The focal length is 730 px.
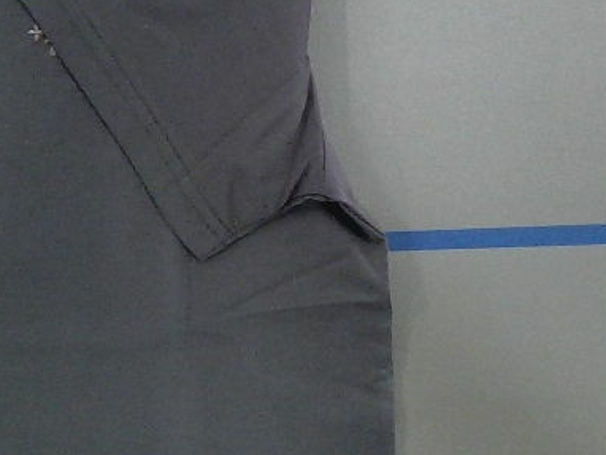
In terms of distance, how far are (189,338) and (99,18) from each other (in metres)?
0.17

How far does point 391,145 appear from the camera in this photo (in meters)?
0.36

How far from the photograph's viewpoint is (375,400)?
1.216 feet

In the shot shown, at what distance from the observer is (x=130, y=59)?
1.179ft

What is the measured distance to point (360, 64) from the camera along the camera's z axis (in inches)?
13.98

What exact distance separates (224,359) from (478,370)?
126mm

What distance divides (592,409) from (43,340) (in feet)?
0.90

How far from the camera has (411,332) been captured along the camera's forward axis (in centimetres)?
36.6

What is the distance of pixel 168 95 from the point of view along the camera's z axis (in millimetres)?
359

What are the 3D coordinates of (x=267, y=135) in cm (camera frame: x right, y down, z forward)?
(-1.7, -4.4, 35.2)

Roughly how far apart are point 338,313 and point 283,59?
5.01 inches

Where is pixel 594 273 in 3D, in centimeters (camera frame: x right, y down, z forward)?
(14.1, 2.2, 35.6)

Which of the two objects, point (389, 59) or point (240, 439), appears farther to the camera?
point (240, 439)

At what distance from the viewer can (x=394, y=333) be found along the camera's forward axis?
367mm

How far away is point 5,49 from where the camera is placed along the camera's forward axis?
0.36m

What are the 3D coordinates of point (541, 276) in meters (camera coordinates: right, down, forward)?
(0.116, 0.024, 0.358)

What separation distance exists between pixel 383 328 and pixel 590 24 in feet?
0.59

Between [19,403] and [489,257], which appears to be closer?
[489,257]

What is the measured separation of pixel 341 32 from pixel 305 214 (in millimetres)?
92

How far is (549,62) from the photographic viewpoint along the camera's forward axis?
34.6 centimetres
